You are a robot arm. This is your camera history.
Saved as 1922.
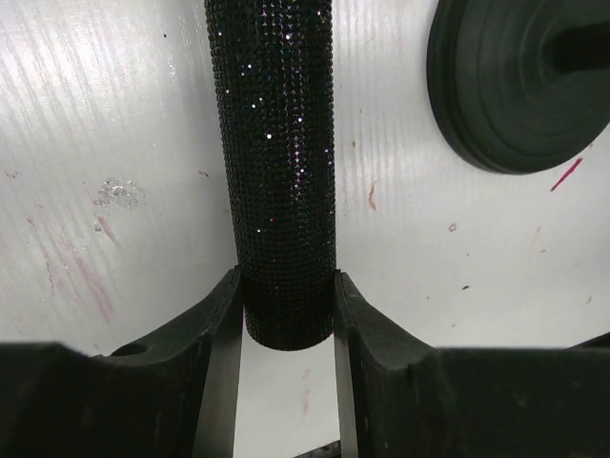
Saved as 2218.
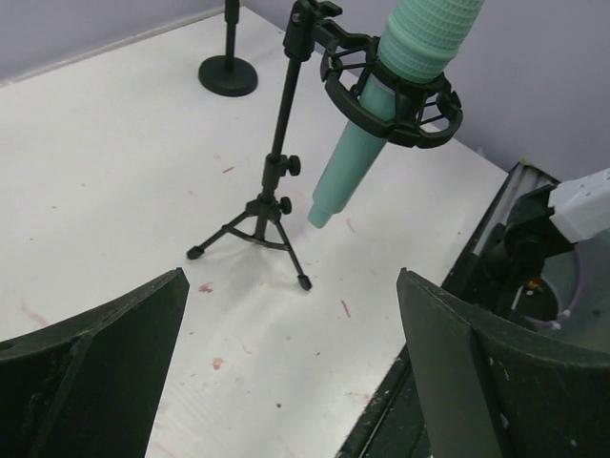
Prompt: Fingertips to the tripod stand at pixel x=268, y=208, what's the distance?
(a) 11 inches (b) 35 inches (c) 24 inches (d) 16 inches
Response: (a) 11 inches

